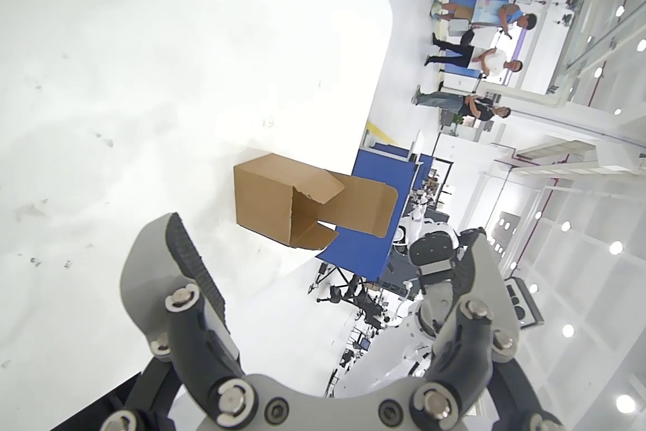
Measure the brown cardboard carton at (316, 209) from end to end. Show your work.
Physical size ≈ 20.6 cm
Endpoints: (234, 187), (387, 228)
Size in the image = √((387 - 234)² + (228 - 187)²) = 158 px
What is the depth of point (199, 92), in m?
0.232
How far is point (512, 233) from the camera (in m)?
6.338
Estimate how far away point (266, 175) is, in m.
0.303
